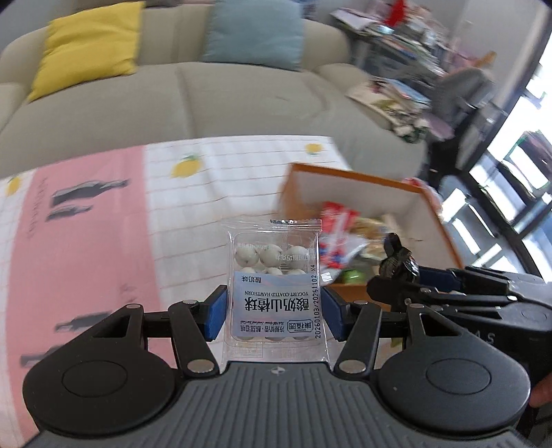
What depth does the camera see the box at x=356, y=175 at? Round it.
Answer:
0.42 m
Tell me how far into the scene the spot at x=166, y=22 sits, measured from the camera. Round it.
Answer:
0.79 m
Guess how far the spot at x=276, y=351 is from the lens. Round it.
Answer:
0.13 m
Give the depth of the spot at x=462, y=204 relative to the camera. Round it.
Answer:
1.79 m
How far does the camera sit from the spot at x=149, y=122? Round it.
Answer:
0.57 m
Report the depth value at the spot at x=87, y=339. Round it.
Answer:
0.06 m
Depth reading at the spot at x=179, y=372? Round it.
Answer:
0.06 m
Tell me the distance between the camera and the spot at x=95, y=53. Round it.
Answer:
0.59 m
